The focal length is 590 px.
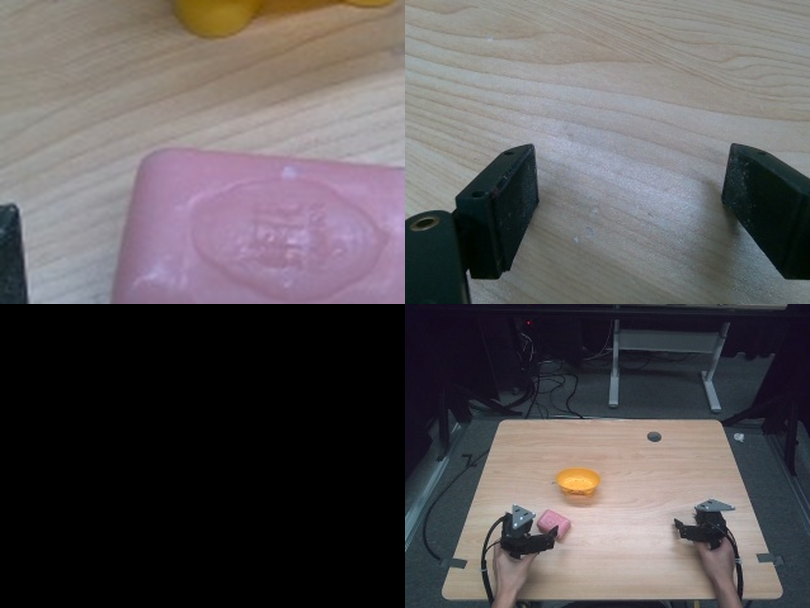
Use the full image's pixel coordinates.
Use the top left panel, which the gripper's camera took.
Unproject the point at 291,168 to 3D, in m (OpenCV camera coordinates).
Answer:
(0.022, 0.004, 0.147)

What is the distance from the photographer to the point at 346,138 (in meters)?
0.190

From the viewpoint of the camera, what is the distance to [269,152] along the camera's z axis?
0.610ft

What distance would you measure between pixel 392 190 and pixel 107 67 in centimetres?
10.8

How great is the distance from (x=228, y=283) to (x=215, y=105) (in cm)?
8.1

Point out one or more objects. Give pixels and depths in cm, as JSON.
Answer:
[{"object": "pink soap", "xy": [283, 269], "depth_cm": 13.1}]

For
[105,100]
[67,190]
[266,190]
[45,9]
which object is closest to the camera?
[266,190]

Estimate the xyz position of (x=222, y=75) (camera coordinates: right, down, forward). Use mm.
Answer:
(7, -26, 206)

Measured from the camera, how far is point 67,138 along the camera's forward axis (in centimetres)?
18.8

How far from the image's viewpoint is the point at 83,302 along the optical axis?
15.5 centimetres

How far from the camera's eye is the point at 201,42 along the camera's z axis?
0.215 meters

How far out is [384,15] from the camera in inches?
8.90

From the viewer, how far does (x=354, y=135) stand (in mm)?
191

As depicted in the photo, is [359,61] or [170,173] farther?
[359,61]

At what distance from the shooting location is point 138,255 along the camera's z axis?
0.440 ft

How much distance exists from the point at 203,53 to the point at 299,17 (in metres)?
0.041

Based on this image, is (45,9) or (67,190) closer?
(67,190)

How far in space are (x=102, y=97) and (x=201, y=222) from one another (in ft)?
0.252
